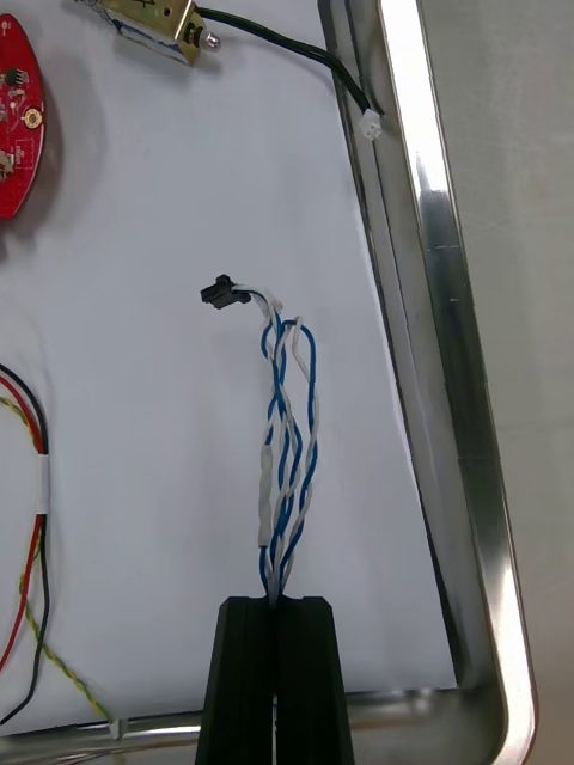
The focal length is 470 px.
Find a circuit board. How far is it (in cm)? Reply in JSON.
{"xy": [23, 112], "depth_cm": 15.6}
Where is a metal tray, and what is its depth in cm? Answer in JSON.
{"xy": [407, 200], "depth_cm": 13.7}
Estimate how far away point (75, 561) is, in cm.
19.1
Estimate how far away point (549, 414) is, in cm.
16.9
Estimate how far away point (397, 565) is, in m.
0.176
